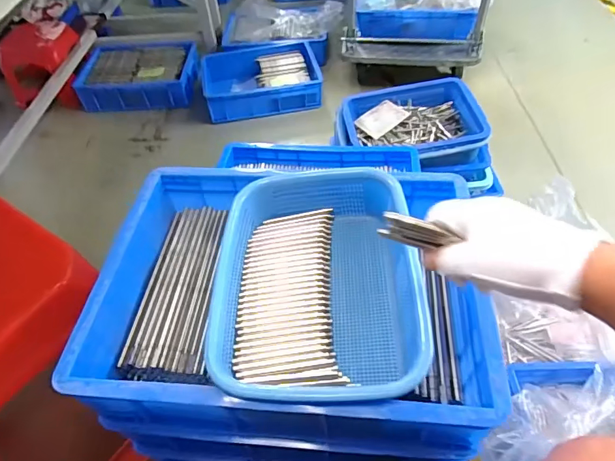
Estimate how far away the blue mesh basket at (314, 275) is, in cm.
49.1
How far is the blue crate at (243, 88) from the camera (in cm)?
160.2
